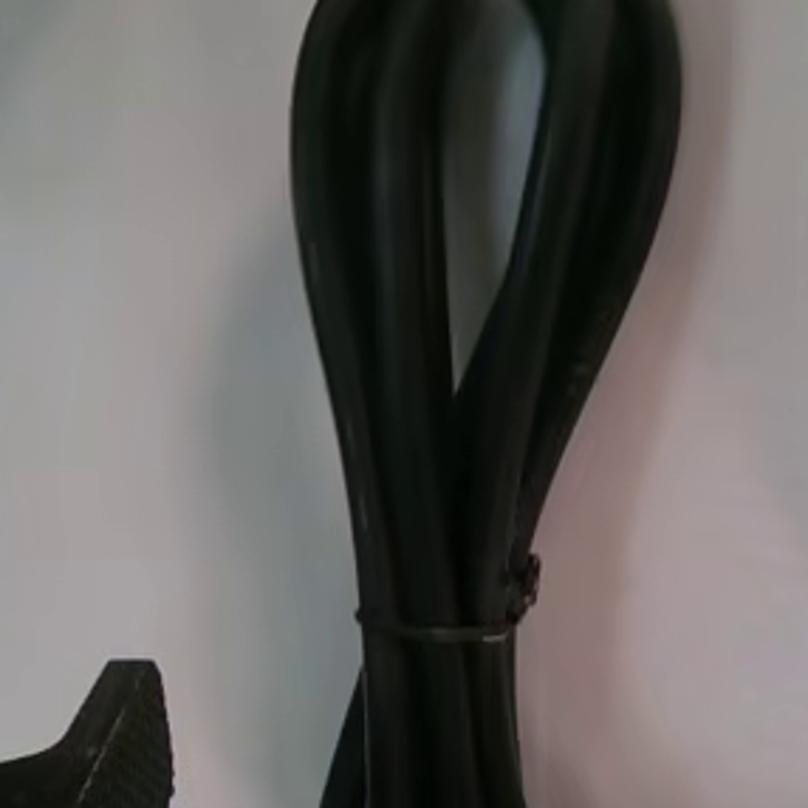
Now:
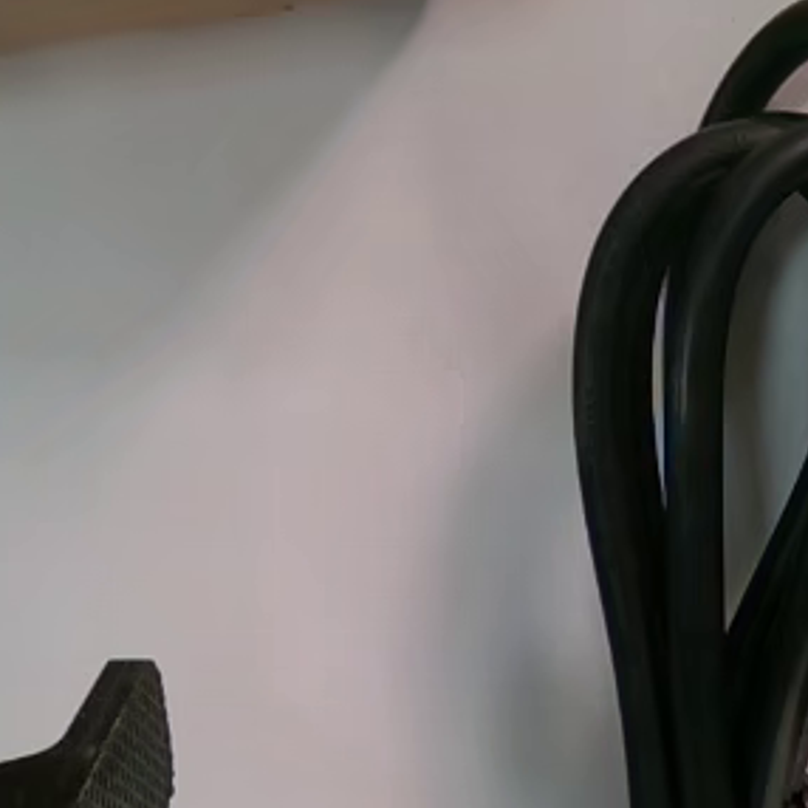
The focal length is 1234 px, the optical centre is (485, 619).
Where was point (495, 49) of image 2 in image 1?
out of view
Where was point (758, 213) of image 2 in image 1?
out of view
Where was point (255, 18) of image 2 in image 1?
out of view
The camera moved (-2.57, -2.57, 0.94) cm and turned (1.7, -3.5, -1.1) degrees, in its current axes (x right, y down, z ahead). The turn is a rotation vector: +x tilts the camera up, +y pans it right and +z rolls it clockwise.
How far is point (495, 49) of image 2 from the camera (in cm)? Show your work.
Match in image 1: out of view, so can't triangulate
Depth by eye: about 18.2 cm
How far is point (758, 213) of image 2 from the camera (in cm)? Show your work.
Match in image 1: out of view, so can't triangulate
Depth by eye: about 14.4 cm
